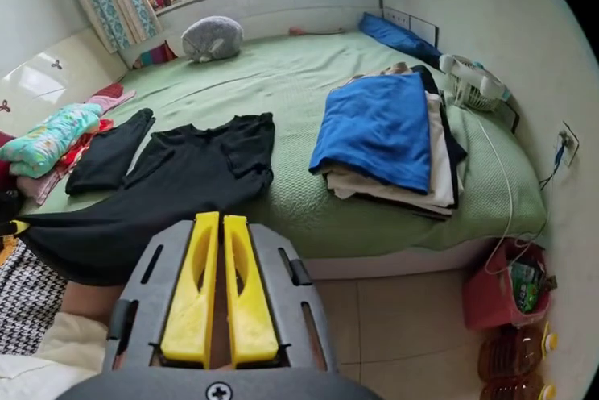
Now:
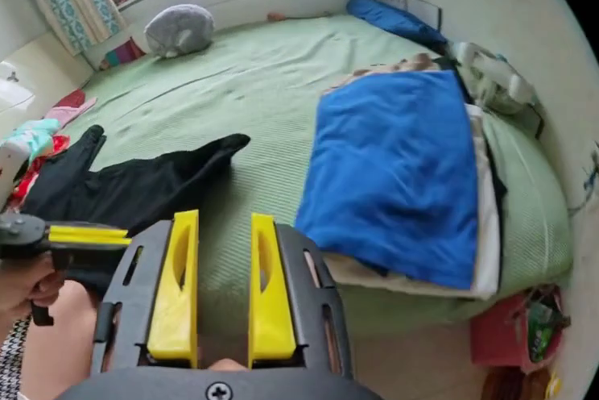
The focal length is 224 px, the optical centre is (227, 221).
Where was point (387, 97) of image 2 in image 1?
[371, 90]
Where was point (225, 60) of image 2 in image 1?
[252, 67]
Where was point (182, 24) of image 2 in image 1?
[216, 33]
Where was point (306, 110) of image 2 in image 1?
[319, 103]
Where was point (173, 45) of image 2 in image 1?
[207, 51]
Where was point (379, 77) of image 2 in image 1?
[369, 79]
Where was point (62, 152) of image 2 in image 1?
[111, 130]
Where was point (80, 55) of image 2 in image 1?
[117, 53]
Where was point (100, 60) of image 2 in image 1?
[134, 59]
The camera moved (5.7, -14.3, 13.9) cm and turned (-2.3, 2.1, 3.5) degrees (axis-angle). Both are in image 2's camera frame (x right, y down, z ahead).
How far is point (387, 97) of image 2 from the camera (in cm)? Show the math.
Match in image 1: (371, 90)
Lens distortion: too large to triangulate
Depth ≈ 23.1 cm
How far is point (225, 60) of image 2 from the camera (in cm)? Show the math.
Match in image 1: (252, 67)
Lens distortion: too large to triangulate
Depth ≈ 77.5 cm
